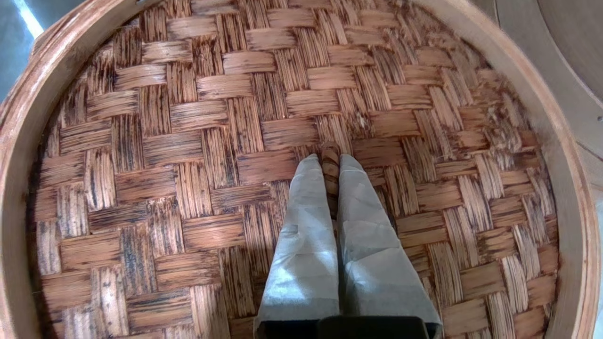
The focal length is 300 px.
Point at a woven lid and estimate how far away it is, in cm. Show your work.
Pixel: (227, 84)
Edge pixels: (39, 169), (545, 169)
Size in pixels = 545 - 39 = 506 px
True size: about 24.2 cm
Depth = focal length * true size / size in pixels = 300 * 24.2 / 506 = 14.3 cm
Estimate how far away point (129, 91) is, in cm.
13.8
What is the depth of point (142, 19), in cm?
15.0
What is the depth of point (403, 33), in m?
0.168
